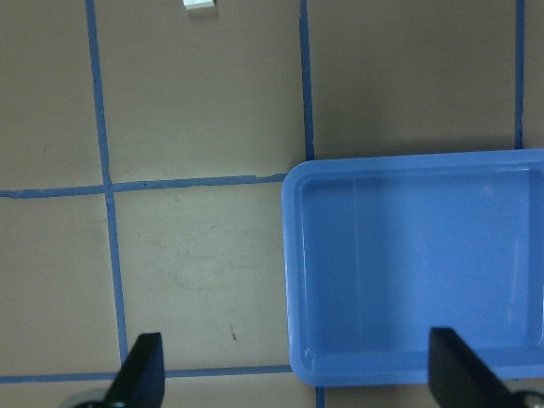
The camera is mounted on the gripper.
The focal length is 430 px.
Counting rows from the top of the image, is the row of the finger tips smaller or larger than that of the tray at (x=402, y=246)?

The row number is larger for the finger tips.

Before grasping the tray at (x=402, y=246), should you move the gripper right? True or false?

true

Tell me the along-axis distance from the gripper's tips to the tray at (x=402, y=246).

351 millimetres ahead.

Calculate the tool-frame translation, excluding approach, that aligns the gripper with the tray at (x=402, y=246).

Go 155 millimetres right and 55 millimetres down.

